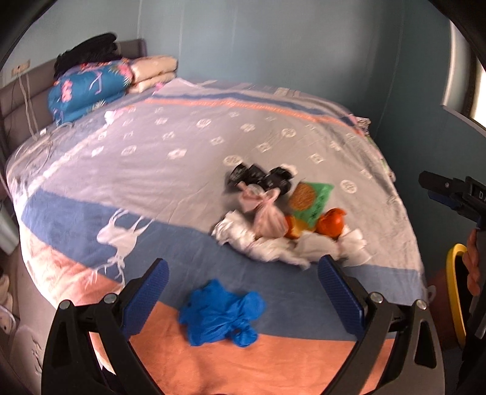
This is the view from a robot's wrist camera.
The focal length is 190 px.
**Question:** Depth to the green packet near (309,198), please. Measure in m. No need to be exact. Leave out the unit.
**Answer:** 0.30

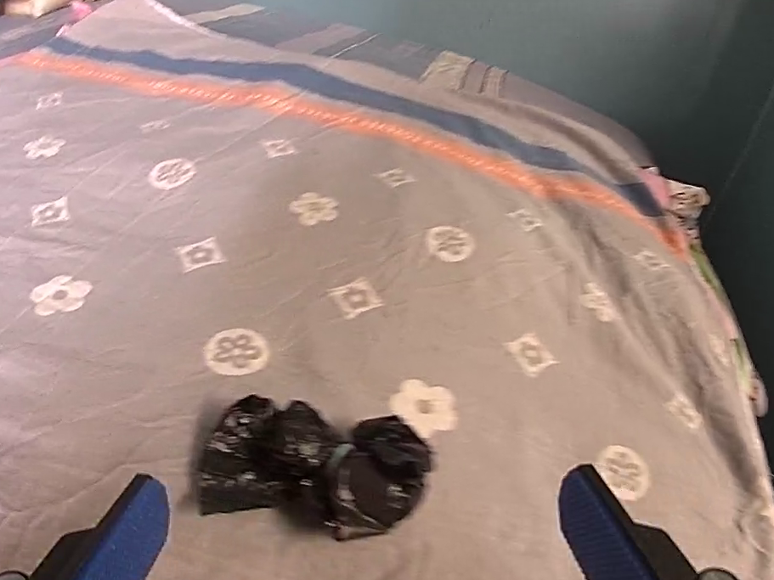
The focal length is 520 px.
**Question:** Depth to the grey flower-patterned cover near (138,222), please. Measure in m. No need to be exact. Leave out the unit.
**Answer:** 0.42

